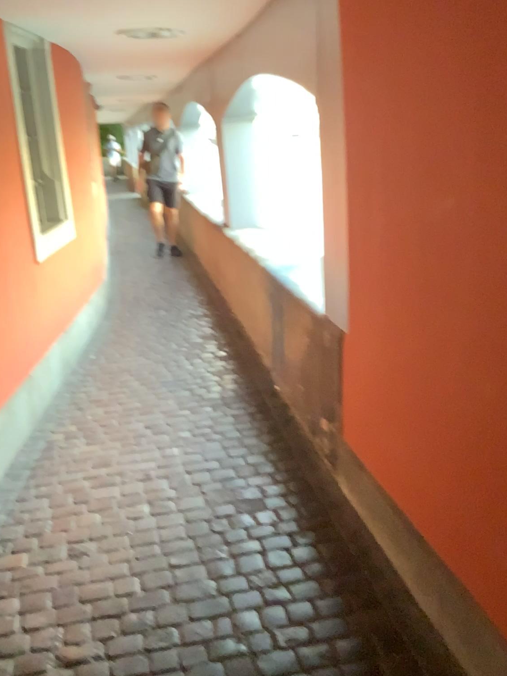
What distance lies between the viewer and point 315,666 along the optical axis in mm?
1918

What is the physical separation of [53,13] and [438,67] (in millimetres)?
2434

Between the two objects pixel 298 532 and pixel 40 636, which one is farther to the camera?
pixel 298 532

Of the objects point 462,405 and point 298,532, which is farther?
point 298,532

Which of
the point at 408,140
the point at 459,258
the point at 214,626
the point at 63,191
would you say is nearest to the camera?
the point at 459,258

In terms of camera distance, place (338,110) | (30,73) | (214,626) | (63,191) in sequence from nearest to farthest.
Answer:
(214,626) → (338,110) → (30,73) → (63,191)

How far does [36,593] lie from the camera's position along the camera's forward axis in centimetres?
232

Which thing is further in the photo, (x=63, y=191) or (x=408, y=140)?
(x=63, y=191)

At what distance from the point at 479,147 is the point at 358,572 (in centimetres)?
140

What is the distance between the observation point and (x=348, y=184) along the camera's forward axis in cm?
246

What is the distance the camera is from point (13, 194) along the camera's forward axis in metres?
3.56

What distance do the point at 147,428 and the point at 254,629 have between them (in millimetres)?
1593

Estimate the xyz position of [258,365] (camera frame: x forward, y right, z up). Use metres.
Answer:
(4.33, 0.03, -0.16)

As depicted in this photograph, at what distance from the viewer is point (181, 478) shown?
9.84 ft

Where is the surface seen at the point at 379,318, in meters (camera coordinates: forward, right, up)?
(2.30, 0.40, 0.06)

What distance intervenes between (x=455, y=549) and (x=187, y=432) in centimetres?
180

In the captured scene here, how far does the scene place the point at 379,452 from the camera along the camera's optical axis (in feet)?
7.92

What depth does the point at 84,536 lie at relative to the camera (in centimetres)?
262

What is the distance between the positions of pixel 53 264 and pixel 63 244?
1.14 feet

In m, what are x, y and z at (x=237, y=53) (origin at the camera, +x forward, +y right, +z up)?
(4.67, -0.10, 1.85)

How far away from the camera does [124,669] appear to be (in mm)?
1963

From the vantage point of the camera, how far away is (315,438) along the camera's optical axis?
3182 millimetres

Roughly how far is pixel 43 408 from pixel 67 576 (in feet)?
5.00
